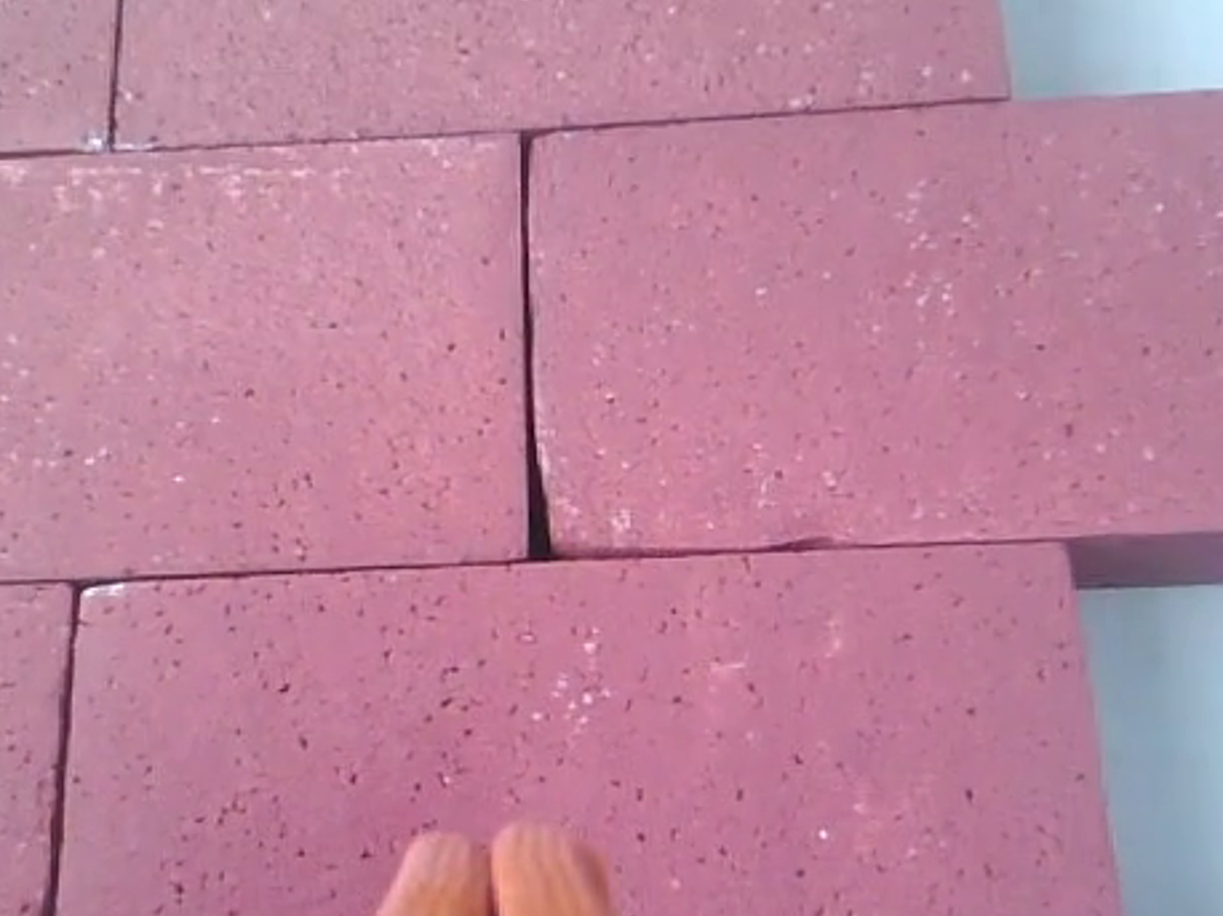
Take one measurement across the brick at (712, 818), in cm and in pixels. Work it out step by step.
Physical span ≈ 23.6 cm
Endpoints: (68, 830), (1104, 812)
Apparent span = √((1104 − 68)² + (830 − 812)²) = 1036 px
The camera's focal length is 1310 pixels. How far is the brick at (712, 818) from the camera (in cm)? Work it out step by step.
Depth = focal length × physical span / apparent span = 1310 × 23.6 / 1036 = 29.8 cm
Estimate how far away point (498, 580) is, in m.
0.319
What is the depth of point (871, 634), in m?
0.308
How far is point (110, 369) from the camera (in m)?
0.343
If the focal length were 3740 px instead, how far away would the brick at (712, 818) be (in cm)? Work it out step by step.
Depth = focal length × physical span / apparent span = 3740 × 23.6 / 1036 = 85.2 cm
